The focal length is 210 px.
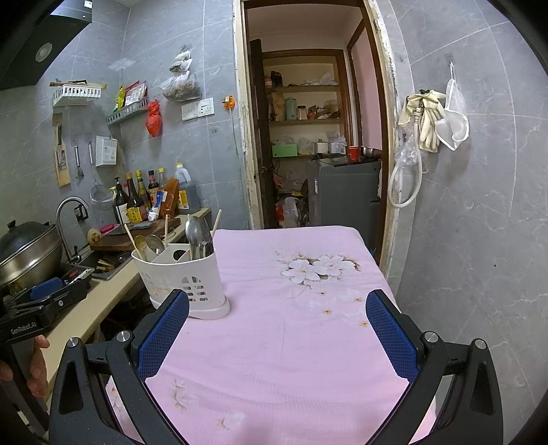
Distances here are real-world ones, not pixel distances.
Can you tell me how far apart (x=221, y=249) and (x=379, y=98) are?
104.8 cm

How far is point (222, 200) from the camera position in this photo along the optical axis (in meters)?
1.01

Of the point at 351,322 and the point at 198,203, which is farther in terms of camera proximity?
the point at 198,203

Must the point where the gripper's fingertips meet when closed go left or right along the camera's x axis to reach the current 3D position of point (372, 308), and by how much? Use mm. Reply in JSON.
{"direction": "right", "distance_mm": 51}

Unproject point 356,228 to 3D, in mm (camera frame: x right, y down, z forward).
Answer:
(561, -21, 1398)

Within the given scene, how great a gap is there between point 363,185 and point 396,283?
669 mm

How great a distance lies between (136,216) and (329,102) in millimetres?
2069

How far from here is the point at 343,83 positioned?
166.1 cm

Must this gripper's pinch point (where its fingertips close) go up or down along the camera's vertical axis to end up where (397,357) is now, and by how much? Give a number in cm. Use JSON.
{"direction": "down", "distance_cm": 1.8}

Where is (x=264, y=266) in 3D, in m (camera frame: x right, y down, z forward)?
(-0.026, 0.087, 0.509)

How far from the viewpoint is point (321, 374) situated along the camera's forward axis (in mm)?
235

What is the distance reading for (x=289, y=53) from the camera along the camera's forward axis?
159.4 cm

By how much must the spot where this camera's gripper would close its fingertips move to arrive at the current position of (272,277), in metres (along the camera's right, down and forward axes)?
(-0.009, 0.068, 0.337)

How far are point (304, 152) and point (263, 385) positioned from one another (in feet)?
6.88

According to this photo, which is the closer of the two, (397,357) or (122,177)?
(397,357)

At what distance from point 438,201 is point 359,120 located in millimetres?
1382

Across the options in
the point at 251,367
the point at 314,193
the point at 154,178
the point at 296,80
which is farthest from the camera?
the point at 296,80

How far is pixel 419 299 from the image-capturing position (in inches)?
33.46

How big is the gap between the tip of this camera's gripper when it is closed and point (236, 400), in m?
0.20

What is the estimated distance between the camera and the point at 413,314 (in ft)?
2.93

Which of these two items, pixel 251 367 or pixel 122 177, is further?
pixel 122 177

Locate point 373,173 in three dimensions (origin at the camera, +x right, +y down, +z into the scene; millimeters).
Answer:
(645, -380, 1253)

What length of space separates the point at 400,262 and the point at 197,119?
1318 mm

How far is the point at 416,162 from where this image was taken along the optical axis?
709 millimetres

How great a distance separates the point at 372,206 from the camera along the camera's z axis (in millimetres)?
1334

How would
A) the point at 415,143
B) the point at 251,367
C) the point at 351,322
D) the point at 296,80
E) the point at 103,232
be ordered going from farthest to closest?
1. the point at 296,80
2. the point at 103,232
3. the point at 415,143
4. the point at 351,322
5. the point at 251,367

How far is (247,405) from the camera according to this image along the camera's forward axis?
195 millimetres
